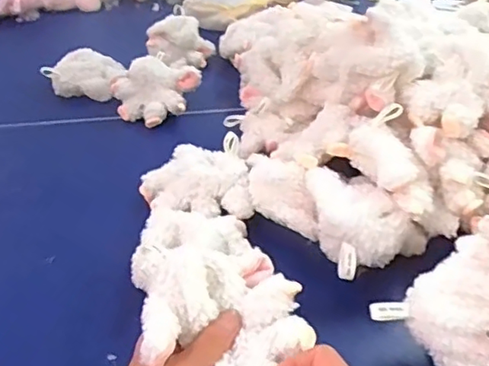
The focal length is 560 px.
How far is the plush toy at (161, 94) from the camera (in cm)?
81.6
